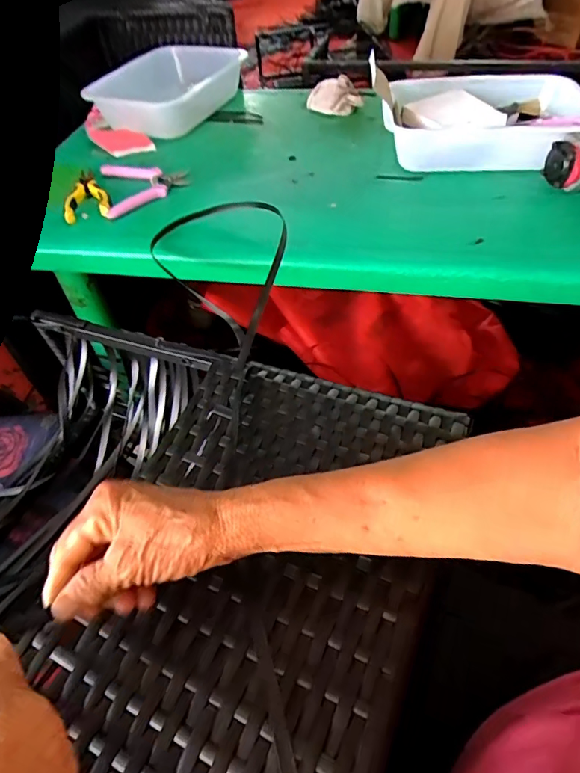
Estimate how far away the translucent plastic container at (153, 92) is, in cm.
91.6
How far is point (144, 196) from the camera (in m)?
0.730
